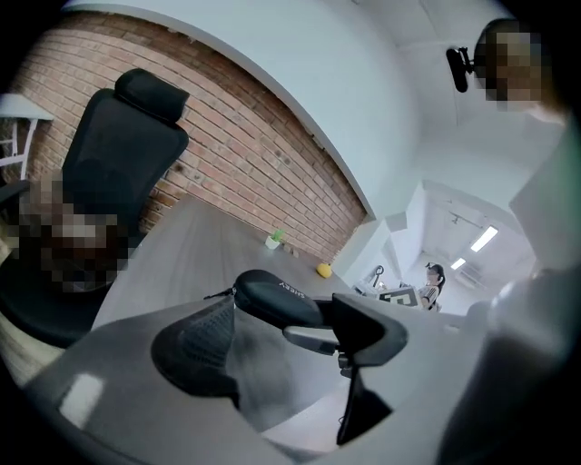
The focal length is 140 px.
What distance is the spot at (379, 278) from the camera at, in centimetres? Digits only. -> 232.5
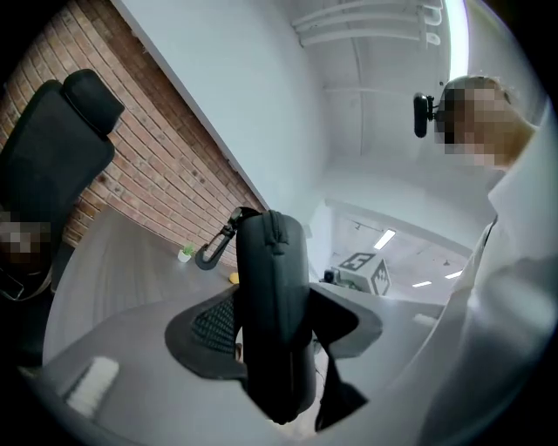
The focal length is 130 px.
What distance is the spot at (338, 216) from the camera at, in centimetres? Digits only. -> 354.2
